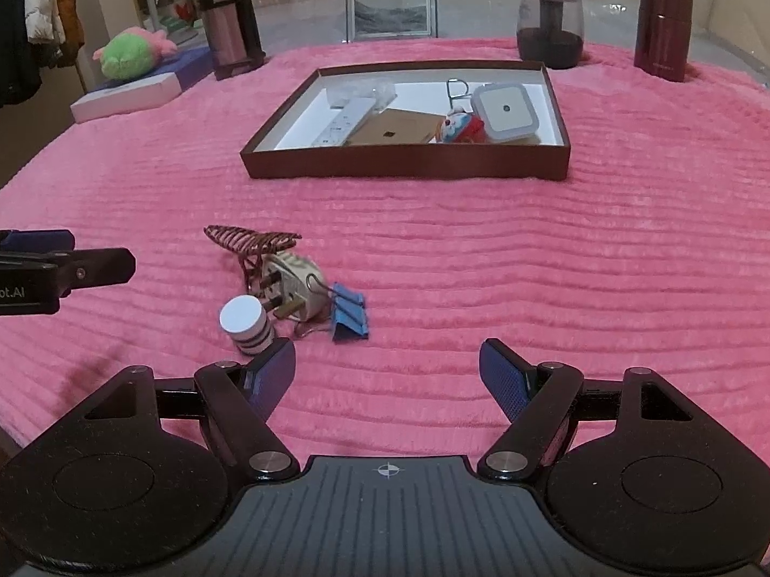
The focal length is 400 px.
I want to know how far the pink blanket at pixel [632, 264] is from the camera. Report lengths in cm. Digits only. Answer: 27.4
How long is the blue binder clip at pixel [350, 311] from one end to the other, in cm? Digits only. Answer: 3.7
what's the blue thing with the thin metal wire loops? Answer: It's a binder clip.
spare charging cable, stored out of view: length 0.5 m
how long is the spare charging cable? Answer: The spare charging cable is 0.5 m long.
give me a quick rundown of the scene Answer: A pink ribbed blanket covers the work surface, with a small cluster of items on the left just beyond the gripper. An open brown-rimmed box of odds and ends sits further back. Behind it are some dark containers, and a plush toy is at the back left.
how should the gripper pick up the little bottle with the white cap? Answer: Close gently around its sides and lift straight up, keeping clear of the items right beside it.
